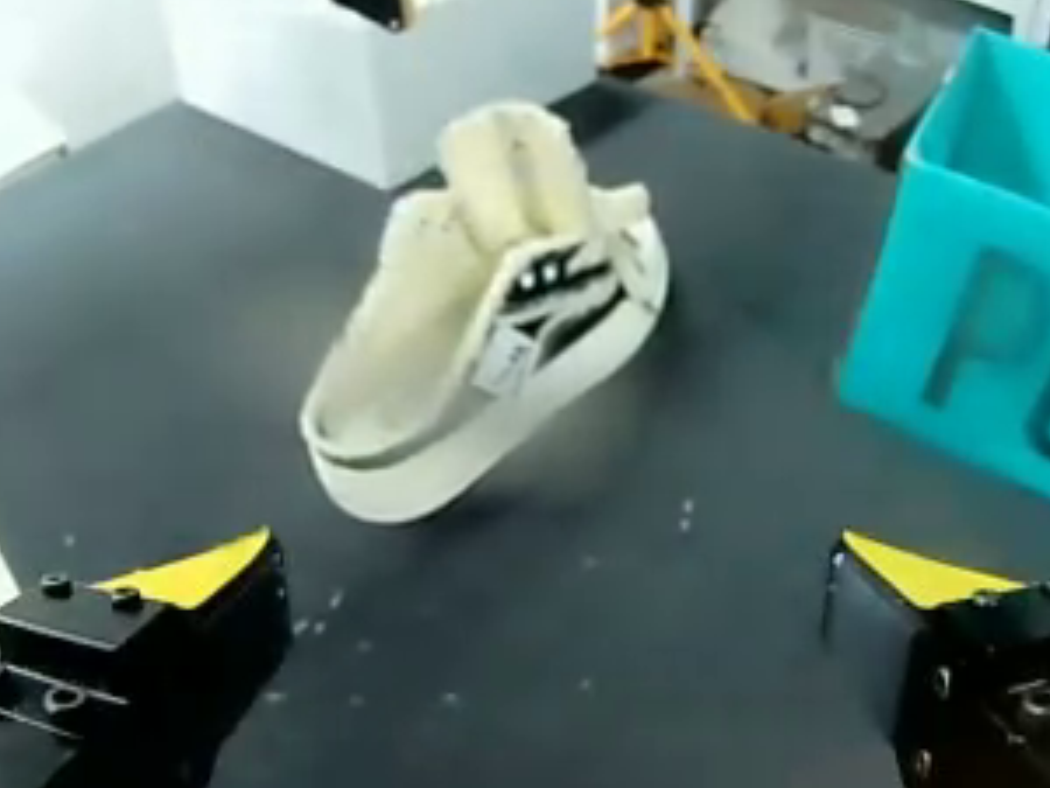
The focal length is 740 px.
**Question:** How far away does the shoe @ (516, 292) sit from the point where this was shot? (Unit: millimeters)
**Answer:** about 353 millimeters

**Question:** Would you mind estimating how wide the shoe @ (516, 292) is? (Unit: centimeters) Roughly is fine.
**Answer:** about 12 centimeters

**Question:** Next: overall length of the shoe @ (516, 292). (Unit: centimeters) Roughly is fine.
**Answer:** about 20 centimeters

